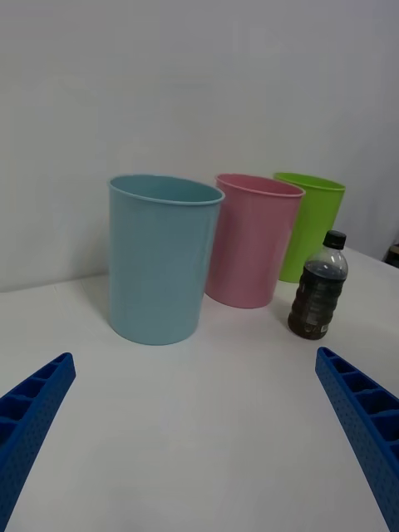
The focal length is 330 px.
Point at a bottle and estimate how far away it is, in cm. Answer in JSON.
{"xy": [320, 285], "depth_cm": 47.0}
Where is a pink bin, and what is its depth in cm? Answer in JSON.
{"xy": [253, 229], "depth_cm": 50.4}
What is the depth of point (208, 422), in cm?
35.0
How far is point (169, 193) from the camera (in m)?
0.516
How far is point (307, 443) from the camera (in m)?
0.349
